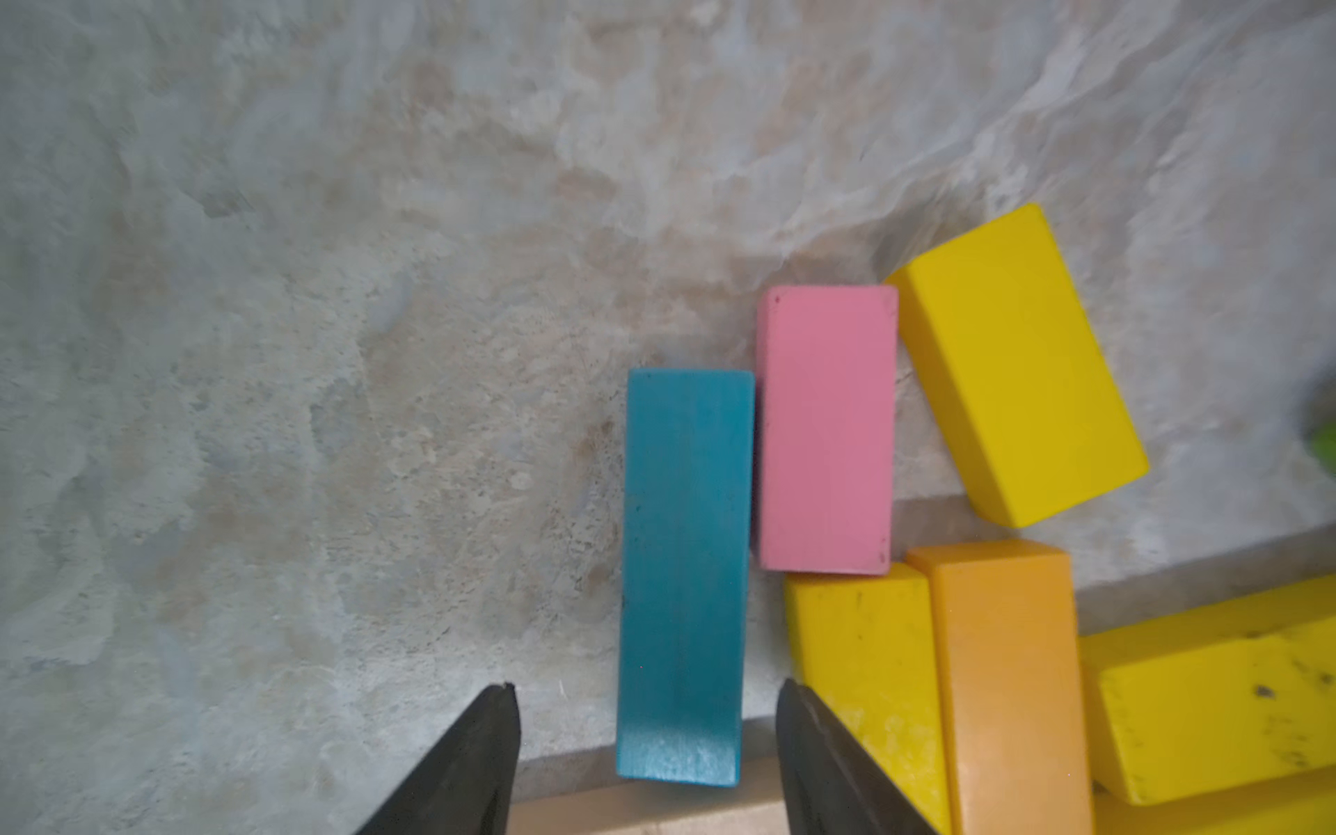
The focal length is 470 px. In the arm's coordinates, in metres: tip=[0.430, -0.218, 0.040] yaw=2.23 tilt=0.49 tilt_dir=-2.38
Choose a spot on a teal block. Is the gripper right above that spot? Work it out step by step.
Teal block: pixel (684, 577)
Where the gripper would land: (652, 676)
Error right in the picture ≈ 0.007 m
Error up in the picture ≈ 0.021 m
Picture right, in the arm's axes = (cos(yaw), sin(yaw)) = (cos(2.23), sin(2.23)) = (-0.612, 0.790)
Picture up, in the arm's axes = (-sin(yaw), cos(yaw)) = (-0.790, -0.612)
Move = error right × picture right + error up × picture up = 0.007 × (-0.612, 0.790) + 0.021 × (-0.790, -0.612) = (-0.021, -0.007) m
Goal = tip + move = (0.430, -0.218) + (-0.021, -0.007) = (0.409, -0.225) m
Length of the move = √((-0.021)² + (-0.007)²) = 0.022 m
Lined up (within 0.02 m)? 0.022 ≥ 0.02, so no
